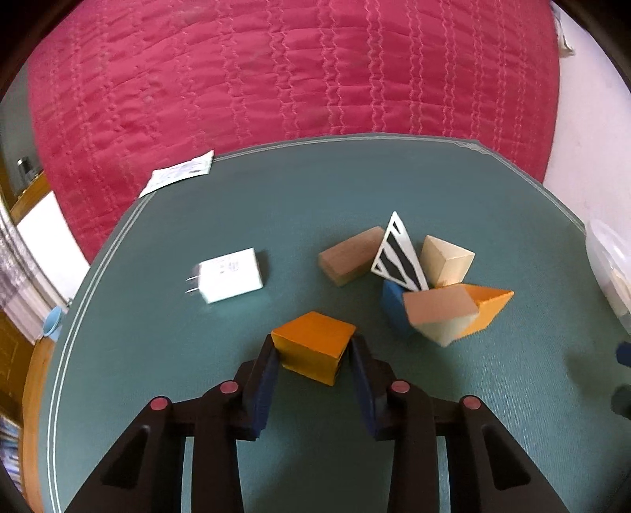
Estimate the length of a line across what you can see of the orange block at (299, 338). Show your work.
Actual size ≈ 3.1 cm
Opposite edges: (275, 328), (342, 356)
Apparent size = √((342 − 275)² + (356 − 328)²) = 73 px
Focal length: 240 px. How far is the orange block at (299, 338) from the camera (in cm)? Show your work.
Depth = focal length × actual size ÷ apparent size = 240 × 3.1 ÷ 73 = 10.2 cm
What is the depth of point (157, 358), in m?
0.141
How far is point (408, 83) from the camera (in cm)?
39.7
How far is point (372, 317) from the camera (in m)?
0.154
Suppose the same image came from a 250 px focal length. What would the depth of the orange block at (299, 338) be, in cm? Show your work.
Depth = focal length × actual size ÷ apparent size = 250 × 3.1 ÷ 73 = 10.6 cm
